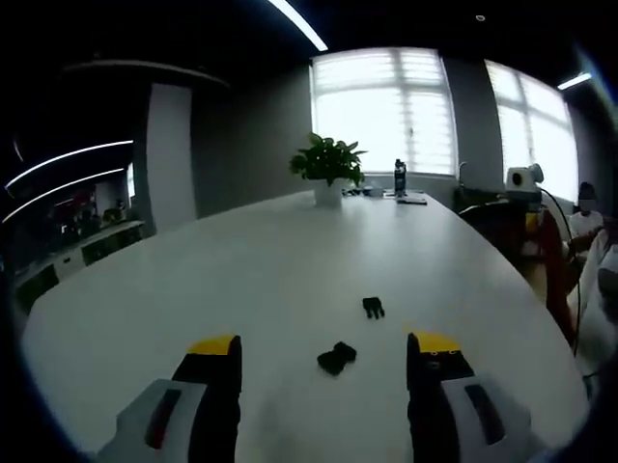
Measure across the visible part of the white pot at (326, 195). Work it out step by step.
Physical size ≈ 13.5 cm
Edges: (314, 194), (341, 193)
Size in the image = √((341 - 314)² + (194 - 193)²) = 27 px
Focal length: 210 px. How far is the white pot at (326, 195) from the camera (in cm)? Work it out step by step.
Depth = focal length × physical size / size in the image = 210 × 13.5 / 27 = 105.0 cm
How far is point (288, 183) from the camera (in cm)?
248.6
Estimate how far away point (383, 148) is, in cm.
210.6
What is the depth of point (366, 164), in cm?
224.5
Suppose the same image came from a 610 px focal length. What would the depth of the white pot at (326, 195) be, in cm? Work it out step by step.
Depth = focal length × physical size / size in the image = 610 × 13.5 / 27 = 305.0 cm
